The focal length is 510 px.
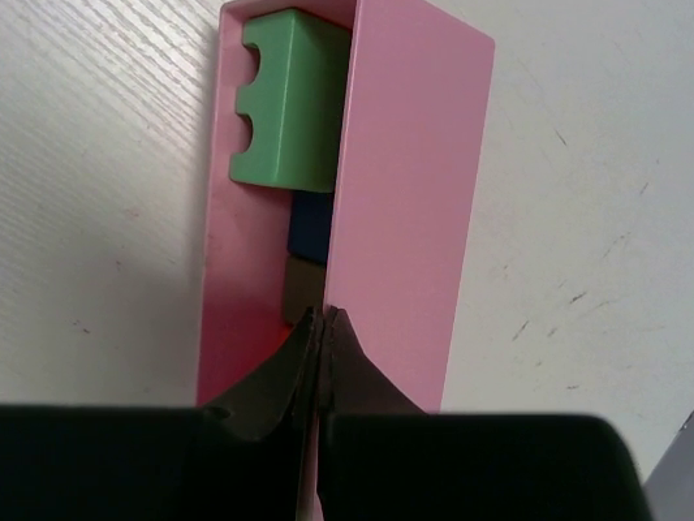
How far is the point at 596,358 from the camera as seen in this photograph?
0.328 m

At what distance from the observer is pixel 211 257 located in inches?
7.68

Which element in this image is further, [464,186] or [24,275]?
[24,275]

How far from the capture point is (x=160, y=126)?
0.672 ft

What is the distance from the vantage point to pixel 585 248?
304mm

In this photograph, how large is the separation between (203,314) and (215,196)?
0.149 feet

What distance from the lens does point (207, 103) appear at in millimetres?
209

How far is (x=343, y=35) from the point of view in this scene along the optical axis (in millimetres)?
175

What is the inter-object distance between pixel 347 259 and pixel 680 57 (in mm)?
278

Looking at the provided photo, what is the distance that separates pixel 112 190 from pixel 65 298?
0.157 feet

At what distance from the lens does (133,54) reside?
0.196 m

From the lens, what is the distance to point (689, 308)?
0.353 metres

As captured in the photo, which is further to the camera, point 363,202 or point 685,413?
point 685,413

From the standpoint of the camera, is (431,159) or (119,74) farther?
(119,74)

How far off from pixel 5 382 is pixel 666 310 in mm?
383

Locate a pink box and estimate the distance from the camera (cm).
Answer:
(406,179), 15.7 cm

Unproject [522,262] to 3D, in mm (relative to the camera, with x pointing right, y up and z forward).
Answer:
(99, -1, 288)

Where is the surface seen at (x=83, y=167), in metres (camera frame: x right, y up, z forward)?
(-0.102, 0.036, 0.198)

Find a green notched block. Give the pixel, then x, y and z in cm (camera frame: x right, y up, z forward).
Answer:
[289, 100], at (-1.9, 5.3, 16.9)
